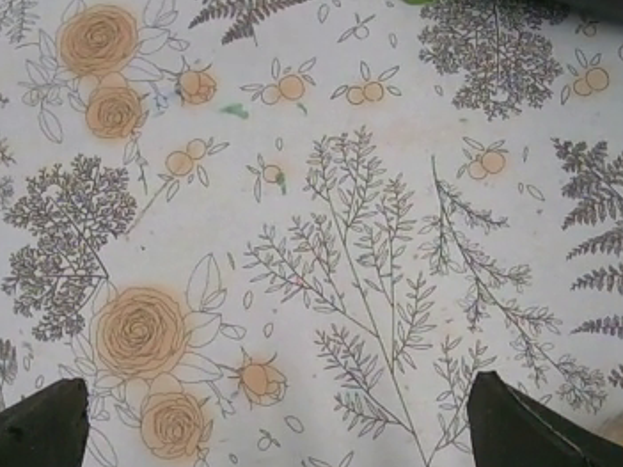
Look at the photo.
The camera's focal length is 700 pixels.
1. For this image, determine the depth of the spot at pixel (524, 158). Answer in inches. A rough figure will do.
The spot at pixel (524, 158) sits about 12 inches away.
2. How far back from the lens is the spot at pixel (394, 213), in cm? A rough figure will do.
It's about 30 centimetres away.
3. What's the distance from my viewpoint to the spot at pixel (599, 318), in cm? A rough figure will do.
Estimated at 27 centimetres.
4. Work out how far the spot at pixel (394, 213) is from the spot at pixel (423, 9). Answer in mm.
Looks like 101 millimetres.
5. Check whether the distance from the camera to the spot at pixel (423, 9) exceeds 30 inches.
no
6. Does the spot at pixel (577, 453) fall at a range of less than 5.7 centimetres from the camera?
no
